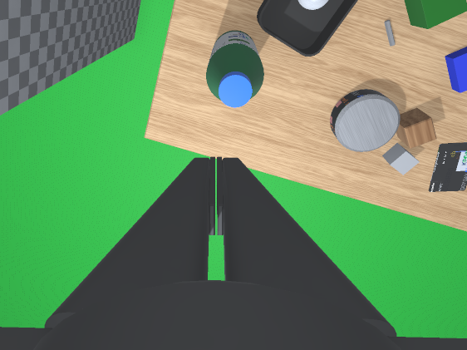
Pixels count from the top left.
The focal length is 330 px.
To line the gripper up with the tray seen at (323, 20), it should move 13.8 cm right and 3.3 cm up.
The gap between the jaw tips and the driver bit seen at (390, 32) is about 40.8 cm.
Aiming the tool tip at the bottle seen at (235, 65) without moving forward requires 1.8 cm right and 0.2 cm up.
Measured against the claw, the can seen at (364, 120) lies right.
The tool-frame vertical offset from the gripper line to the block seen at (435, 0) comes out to 5.7 cm up.
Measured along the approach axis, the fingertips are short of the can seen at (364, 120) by 31.6 cm.
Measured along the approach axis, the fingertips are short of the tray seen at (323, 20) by 34.7 cm.
